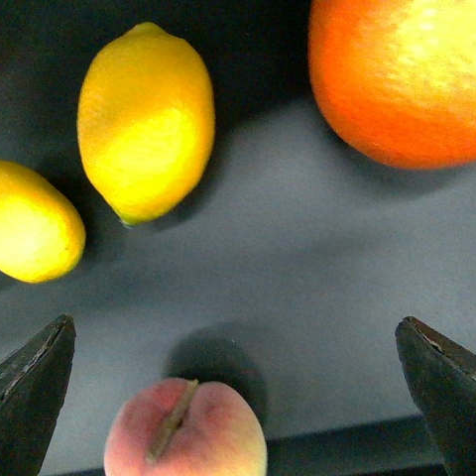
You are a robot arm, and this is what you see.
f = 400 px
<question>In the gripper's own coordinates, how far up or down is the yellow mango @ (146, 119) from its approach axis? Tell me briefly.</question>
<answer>You'd move 3.2 centimetres up.</answer>
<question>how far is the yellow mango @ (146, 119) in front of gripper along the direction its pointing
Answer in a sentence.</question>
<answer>In the gripper's forward direction, the gap from the tips to the yellow mango @ (146, 119) measures 9.1 centimetres.</answer>
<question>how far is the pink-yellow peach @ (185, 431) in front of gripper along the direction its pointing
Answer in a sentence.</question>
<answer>In the gripper's forward direction, the gap from the tips to the pink-yellow peach @ (185, 431) measures 3.7 centimetres.</answer>
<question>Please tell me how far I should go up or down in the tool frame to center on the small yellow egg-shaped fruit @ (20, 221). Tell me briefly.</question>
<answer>It's 2.2 centimetres down in the gripper's frame.</answer>
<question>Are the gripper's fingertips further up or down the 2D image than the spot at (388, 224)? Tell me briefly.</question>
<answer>The gripper's fingertips are further down in the 2D image.</answer>
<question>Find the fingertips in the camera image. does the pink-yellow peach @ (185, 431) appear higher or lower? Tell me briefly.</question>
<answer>In the camera image, the pink-yellow peach @ (185, 431) appears lower than the fingertips.</answer>
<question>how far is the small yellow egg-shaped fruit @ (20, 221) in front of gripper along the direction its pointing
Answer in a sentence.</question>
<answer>In the gripper's forward direction, the gap from the tips to the small yellow egg-shaped fruit @ (20, 221) measures 10.4 centimetres.</answer>
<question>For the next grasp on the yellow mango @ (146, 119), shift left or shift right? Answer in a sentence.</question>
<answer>From the hand's current position, the yellow mango @ (146, 119) is to the left.</answer>
